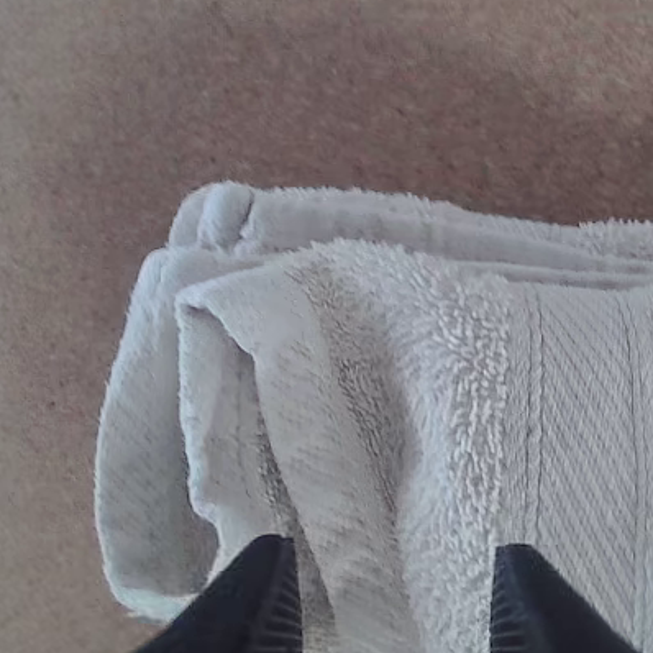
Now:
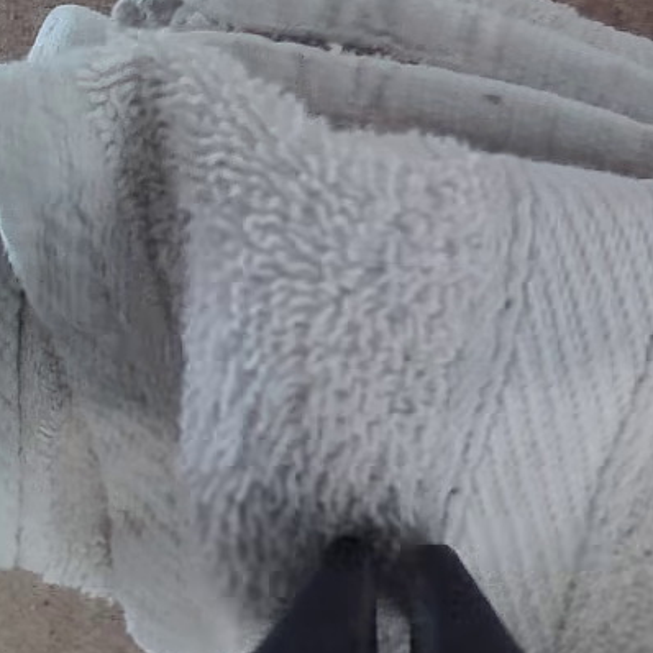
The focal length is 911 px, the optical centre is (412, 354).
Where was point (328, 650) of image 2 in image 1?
on the gripper
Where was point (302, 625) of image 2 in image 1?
on the gripper
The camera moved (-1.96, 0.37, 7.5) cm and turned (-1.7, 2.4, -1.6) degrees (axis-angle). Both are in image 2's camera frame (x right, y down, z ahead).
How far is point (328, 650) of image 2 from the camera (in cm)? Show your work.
Match in image 1: it moves with the camera, so can't triangulate
Depth ≈ 6.5 cm
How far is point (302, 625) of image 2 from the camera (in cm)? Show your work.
Match in image 1: it moves with the camera, so can't triangulate
Depth ≈ 7.0 cm
